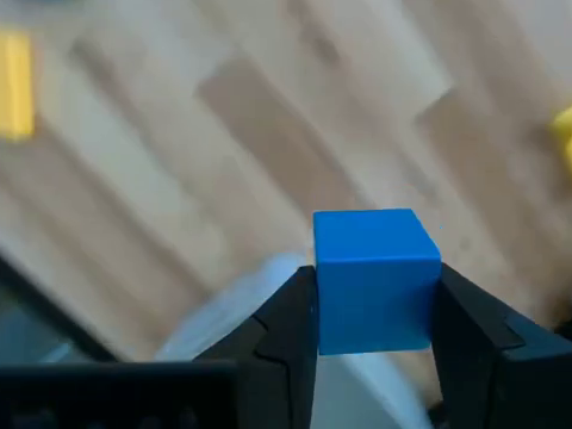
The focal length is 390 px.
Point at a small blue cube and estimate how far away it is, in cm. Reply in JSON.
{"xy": [377, 252], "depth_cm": 9.5}
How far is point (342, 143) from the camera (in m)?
0.259
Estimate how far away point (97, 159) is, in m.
0.257
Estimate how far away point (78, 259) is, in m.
0.279
